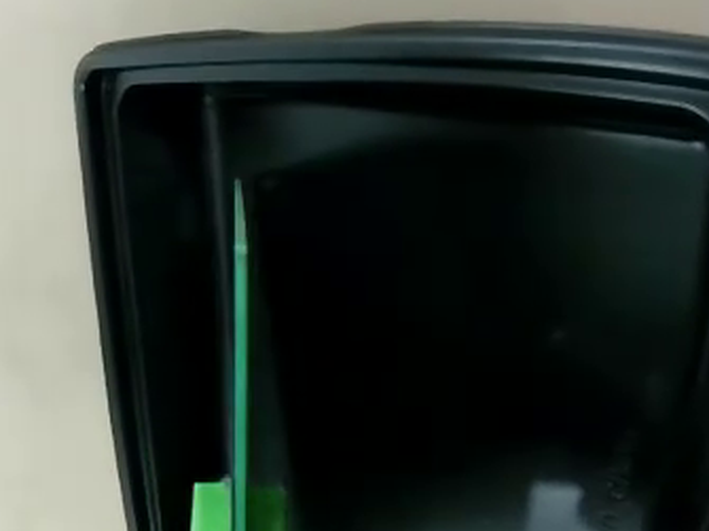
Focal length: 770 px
- What's the straight distance from the spot at pixel <13, 381> over to the spot at pixel <64, 356> in inches? Return JSON.
- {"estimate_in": 1.9}
- Tell me the distance between the camera and the spot at pixel <70, 299>. Measure in inches. Return JSON.
- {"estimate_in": 9.4}
- The spot at pixel <13, 381> closer than the spot at pixel <43, 244>? Return JSON.
- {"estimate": false}
- At what distance from the camera does the spot at pixel <578, 453> appear in inches? Return JSON.
- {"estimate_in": 5.6}
- From this vantage point, how far off is the spot at pixel <64, 356> in inches? Return JSON.
- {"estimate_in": 9.8}
- How far away from the viewer does the spot at pixel <648, 441> sit in inches? Return JSON.
- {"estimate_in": 5.2}
- Let me check the distance from the spot at pixel <657, 189> to the spot at pixel <43, 244>. Measure in inches. Return JSON.
- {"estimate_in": 7.7}
- How far back from the lens is the spot at pixel <657, 189> in inches? Return JSON.
- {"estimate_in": 4.8}
